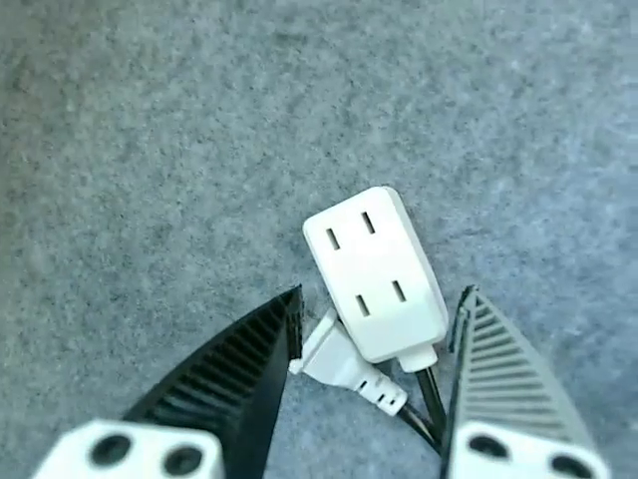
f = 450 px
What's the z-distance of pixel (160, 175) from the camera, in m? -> About 0.175 m
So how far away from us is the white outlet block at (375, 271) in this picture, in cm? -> About 13.6 cm
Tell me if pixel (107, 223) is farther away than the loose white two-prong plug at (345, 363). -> Yes
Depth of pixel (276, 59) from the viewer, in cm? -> About 15.9 cm
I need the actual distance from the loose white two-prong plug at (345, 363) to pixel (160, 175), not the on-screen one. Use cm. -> About 10.0 cm
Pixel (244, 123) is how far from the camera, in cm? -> About 16.4 cm
